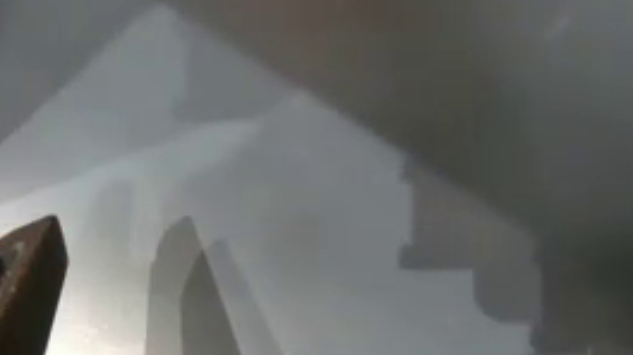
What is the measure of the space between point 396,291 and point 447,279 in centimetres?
1.1

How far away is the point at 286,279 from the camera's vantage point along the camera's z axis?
6.58 inches

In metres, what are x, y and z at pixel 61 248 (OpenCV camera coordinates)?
(-0.041, 0.012, 0.124)

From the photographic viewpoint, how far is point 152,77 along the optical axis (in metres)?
0.18

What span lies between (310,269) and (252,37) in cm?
5.7

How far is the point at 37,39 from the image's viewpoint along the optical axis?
0.620ft

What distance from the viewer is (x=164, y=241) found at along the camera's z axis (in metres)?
0.17

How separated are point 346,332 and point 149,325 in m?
0.04

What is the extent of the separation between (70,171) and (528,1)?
0.370 feet

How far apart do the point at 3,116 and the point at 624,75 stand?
5.62 inches

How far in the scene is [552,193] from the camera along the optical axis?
0.17 metres

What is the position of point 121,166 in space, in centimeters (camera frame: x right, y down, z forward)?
(-4.4, -0.2, 17.7)

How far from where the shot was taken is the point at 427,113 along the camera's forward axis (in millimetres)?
179

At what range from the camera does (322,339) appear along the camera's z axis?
0.16 meters

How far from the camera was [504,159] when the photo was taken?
0.17m

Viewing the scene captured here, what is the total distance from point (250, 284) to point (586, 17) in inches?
3.90

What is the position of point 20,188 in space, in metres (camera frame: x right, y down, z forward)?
(-0.067, 0.003, 0.176)

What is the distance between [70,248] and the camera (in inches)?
6.77
